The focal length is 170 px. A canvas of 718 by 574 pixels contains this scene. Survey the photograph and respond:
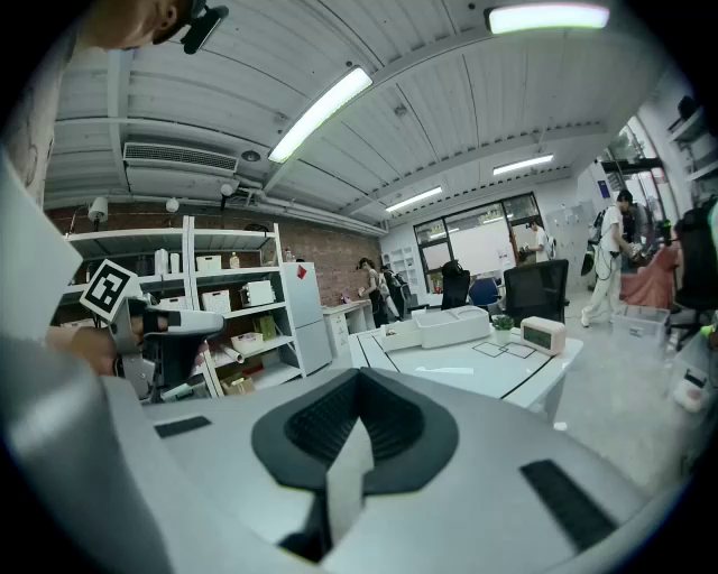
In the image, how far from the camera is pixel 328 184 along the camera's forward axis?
8.776 feet

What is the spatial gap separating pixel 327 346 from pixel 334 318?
1.539ft

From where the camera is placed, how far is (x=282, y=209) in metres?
2.408

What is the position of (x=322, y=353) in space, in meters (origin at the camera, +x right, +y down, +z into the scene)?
(-0.504, 0.964, 2.227)

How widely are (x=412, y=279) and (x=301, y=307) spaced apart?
3198 mm

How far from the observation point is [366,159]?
220.7 centimetres

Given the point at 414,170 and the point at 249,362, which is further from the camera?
the point at 414,170

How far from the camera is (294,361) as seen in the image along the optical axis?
198.2 centimetres

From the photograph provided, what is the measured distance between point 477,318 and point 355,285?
3469mm

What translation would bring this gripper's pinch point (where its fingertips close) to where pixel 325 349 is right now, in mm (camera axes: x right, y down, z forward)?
(-460, 868, 2184)

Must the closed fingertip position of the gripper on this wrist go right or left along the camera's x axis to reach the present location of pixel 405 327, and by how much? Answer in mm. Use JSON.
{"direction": "right", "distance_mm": 214}

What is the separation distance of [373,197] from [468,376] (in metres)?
3.453

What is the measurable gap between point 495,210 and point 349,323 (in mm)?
3968

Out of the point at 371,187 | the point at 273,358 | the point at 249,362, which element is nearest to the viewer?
the point at 249,362

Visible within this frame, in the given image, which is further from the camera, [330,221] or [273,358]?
[330,221]

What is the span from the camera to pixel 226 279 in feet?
5.588

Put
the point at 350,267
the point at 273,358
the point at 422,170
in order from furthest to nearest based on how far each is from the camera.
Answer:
the point at 350,267 → the point at 422,170 → the point at 273,358

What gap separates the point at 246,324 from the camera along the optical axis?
1964 millimetres

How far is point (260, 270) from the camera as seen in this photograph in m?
1.720

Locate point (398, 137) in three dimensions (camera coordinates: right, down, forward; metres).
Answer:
(0.531, -1.959, 1.813)

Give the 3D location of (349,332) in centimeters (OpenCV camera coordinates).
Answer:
(-18.9, 96.5, 331.7)

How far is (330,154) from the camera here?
1964 millimetres

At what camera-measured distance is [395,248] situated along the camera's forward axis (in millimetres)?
4670

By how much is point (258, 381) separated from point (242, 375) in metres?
0.209

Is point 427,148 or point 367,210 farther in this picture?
point 367,210

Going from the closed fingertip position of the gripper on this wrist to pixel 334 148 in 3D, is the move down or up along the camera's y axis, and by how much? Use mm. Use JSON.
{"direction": "up", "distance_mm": 1843}

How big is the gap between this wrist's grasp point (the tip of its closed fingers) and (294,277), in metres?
2.141
